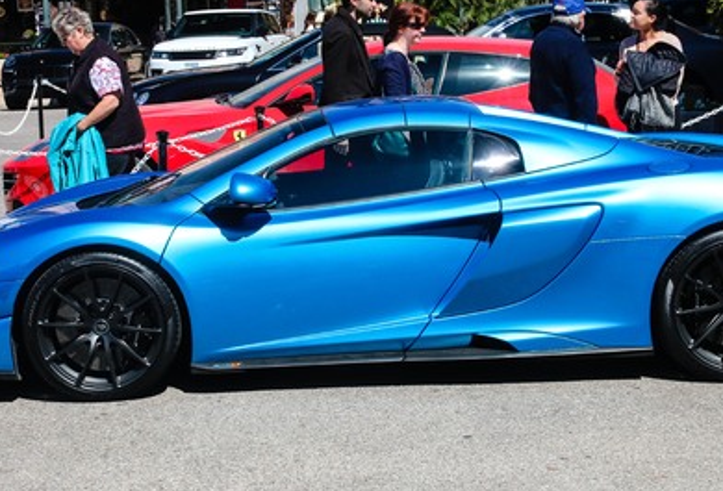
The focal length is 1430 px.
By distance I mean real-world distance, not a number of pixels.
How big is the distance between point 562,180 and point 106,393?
2.26m

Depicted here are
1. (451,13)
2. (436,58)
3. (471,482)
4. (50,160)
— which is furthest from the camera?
(451,13)

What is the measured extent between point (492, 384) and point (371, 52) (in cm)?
594

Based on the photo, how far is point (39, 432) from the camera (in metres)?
6.09

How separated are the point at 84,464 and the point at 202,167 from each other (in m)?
1.74

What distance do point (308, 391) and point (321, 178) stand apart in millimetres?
985

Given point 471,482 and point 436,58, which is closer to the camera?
point 471,482

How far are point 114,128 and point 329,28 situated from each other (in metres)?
1.52

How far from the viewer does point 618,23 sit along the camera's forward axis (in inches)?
761

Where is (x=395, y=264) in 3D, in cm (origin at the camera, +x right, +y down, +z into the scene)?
(15, 8, 629)

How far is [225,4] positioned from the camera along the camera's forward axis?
49.0m

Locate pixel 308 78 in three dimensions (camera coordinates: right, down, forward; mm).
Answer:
(-418, -1320, 11283)

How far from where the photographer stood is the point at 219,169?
6.59 m

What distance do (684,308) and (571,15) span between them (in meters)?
2.83

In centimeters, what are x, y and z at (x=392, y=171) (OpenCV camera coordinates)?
(14, -34, 646)

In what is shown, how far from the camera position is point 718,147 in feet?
23.0

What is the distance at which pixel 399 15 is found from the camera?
29.4 ft

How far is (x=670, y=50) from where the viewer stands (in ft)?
30.4

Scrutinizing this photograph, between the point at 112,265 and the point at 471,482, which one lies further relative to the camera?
the point at 112,265

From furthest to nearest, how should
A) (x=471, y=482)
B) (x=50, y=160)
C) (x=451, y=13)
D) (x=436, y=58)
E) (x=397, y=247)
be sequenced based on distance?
(x=451, y=13) > (x=436, y=58) > (x=50, y=160) > (x=397, y=247) > (x=471, y=482)

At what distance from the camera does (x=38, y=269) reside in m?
6.35

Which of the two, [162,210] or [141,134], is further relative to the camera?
[141,134]

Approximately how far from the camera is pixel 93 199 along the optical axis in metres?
6.99
